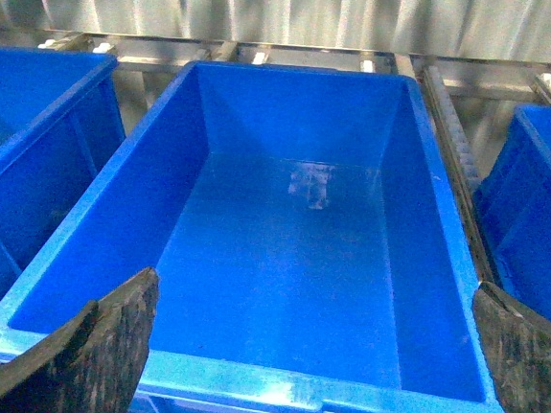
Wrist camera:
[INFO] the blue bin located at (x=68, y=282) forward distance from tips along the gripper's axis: 16.5 centimetres
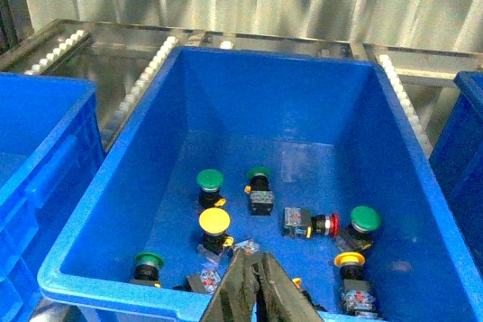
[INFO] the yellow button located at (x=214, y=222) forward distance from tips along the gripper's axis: 28.5 centimetres
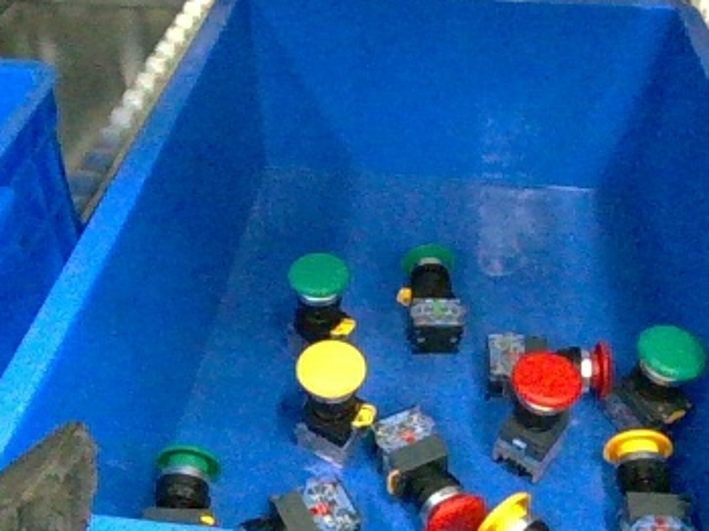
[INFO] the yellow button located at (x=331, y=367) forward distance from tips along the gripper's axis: 28.5 centimetres
